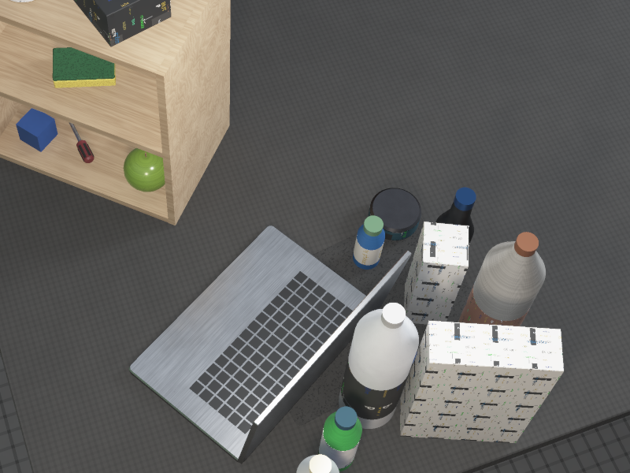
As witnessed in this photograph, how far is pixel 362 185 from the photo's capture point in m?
1.91

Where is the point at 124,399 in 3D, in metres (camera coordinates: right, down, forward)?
(-0.285, 0.244, 1.693)

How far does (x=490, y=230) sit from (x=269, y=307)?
399 mm

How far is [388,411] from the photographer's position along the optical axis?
1.65 m

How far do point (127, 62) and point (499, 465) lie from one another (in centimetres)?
142.3

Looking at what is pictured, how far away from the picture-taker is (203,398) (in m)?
1.69

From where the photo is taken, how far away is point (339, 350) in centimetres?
171.0

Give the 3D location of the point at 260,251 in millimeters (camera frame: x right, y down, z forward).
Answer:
(-88, 23, 1819)

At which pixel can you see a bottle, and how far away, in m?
[369,243], 1.759 m

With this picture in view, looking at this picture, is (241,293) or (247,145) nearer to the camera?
(241,293)

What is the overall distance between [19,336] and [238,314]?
33.6 cm

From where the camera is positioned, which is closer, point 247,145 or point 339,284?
point 339,284

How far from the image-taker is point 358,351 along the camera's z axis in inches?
59.14

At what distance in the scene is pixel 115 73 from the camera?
1.73 meters

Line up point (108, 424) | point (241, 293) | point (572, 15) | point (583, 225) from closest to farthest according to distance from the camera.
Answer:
point (108, 424) < point (241, 293) < point (583, 225) < point (572, 15)

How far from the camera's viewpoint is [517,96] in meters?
2.02

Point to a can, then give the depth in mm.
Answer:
(396,212), 1845 mm

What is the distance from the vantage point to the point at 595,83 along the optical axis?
6.728ft

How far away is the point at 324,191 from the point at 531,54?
1.620ft
